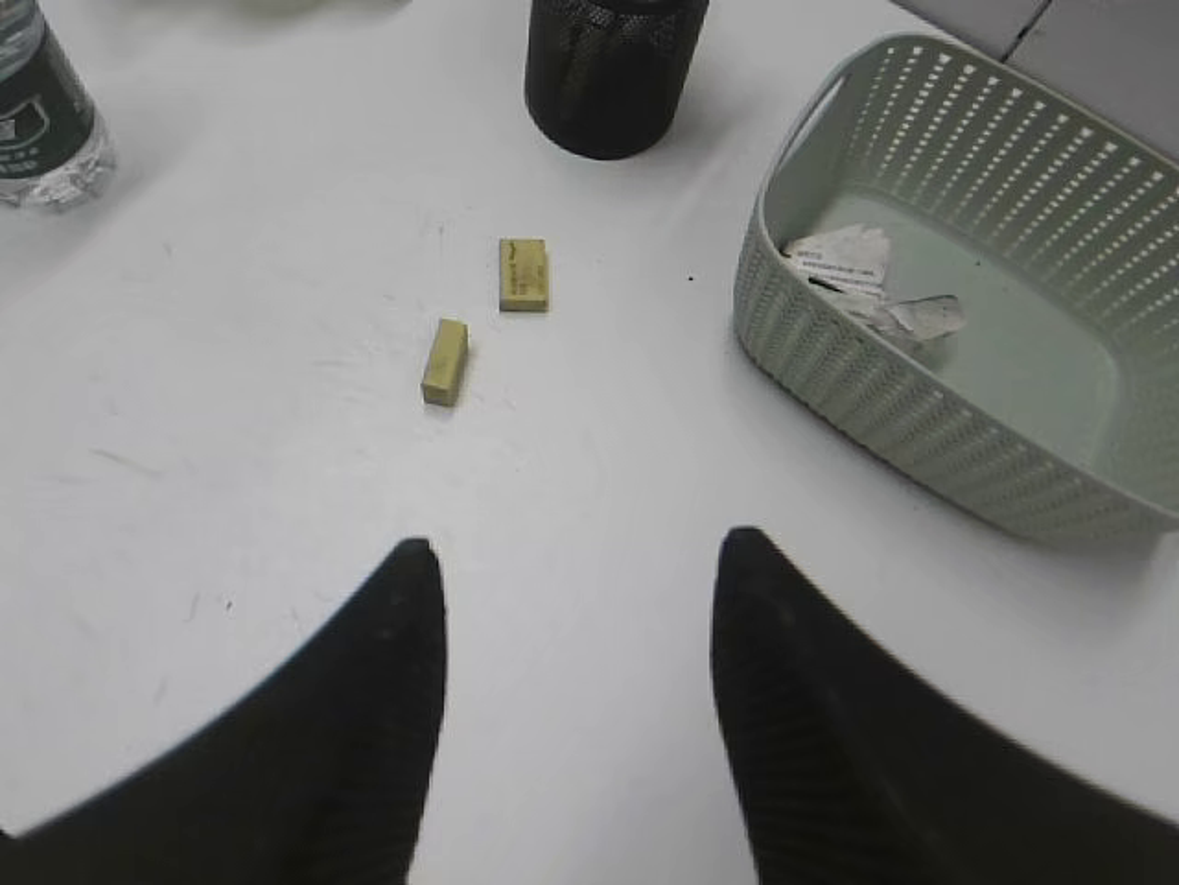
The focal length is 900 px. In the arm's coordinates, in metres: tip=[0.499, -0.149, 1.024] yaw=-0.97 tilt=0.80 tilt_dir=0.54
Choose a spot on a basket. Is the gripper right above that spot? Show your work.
Basket: pixel (1017, 207)
Where the gripper would land: (533, 703)
Error right in the image ≈ 0.224 m
Error up in the image ≈ 0.217 m
Image right, in the arm's axes = (cos(yaw), sin(yaw)) = (cos(-0.97), sin(-0.97)) = (0.565, -0.825)
Image up, in the arm's axes = (-sin(yaw), cos(yaw)) = (0.825, 0.565)
Move = error right × image right + error up × image up = 0.224 × (0.565, -0.825) + 0.217 × (0.825, 0.565) = (0.306, -0.062) m
Goal = tip + move = (0.499, -0.149) + (0.306, -0.062) = (0.805, -0.211) m
Length of the move = √(0.306² + (-0.062)²) = 0.312 m
Lined up (within 0.02 m)? 0.312 ≥ 0.02, so no
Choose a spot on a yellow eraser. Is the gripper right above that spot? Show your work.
Yellow eraser: pixel (448, 354)
Where the gripper would land: (533, 703)
Error right in the image ≈ -0.036 m
Error up in the image ≈ 0.136 m
Image right, in the arm's axes = (cos(yaw), sin(yaw)) = (cos(-0.97), sin(-0.97)) = (0.565, -0.825)
Image up, in the arm's axes = (-sin(yaw), cos(yaw)) = (0.825, 0.565)
Move = error right × image right + error up × image up = -0.036 × (0.565, -0.825) + 0.136 × (0.825, 0.565) = (0.092, 0.107) m
Goal = tip + move = (0.499, -0.149) + (0.092, 0.107) = (0.591, -0.042) m
Length of the move = √(0.092² + 0.107²) = 0.141 m
Lined up (within 0.02 m)? 0.141 ≥ 0.02, so no
